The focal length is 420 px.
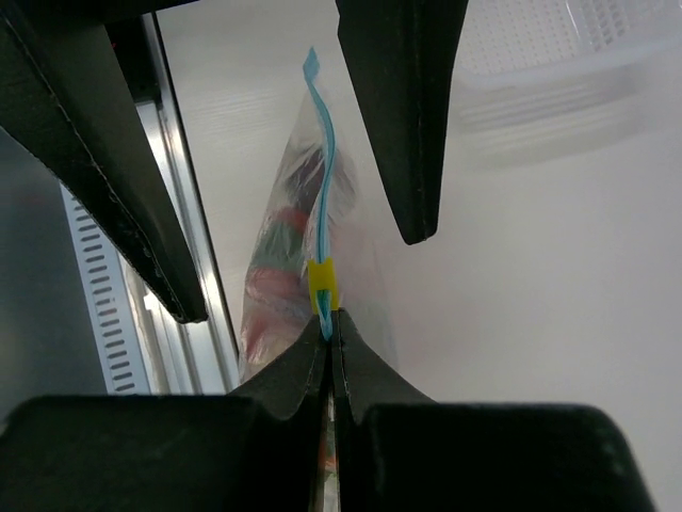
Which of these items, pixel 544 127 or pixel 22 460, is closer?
pixel 22 460

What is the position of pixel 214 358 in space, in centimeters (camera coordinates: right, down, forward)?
(-12.8, 10.0, 42.1)

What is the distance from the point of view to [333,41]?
472 millimetres

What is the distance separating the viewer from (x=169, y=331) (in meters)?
0.42

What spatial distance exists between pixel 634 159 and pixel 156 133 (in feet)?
1.82

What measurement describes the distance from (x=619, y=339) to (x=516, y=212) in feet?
0.61

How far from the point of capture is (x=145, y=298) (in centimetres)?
42.1

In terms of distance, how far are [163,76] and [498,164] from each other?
0.38m

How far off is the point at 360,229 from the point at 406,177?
356mm

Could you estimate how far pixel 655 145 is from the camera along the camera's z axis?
0.50 meters

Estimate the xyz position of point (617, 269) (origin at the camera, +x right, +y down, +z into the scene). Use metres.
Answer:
(0.320, 0.011, 0.479)

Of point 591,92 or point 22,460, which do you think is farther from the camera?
point 591,92

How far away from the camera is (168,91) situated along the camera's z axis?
0.45 meters

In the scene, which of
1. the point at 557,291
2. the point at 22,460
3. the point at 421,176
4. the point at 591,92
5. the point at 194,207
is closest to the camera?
the point at 22,460

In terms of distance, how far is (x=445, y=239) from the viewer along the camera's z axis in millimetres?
461

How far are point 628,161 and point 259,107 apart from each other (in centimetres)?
43.9

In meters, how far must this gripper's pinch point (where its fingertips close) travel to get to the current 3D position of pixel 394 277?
0.31

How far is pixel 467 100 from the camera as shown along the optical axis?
19.00 inches

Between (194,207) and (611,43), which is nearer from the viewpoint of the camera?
(194,207)

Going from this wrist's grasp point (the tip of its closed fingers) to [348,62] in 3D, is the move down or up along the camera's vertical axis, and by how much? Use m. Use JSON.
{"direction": "up", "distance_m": 0.073}

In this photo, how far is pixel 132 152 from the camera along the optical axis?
0.281 feet

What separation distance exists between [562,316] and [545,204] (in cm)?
12.8

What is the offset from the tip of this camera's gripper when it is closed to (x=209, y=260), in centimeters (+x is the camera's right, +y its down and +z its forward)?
(-13.2, -1.9, 28.2)

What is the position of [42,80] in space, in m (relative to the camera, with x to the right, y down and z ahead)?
(-0.044, -0.026, 0.061)

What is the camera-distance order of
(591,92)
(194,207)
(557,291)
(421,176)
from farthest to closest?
(591,92) > (557,291) > (194,207) > (421,176)

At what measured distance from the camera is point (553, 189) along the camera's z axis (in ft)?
1.58

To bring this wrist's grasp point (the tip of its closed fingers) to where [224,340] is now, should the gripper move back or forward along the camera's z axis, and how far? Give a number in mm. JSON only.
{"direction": "forward", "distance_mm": 275}
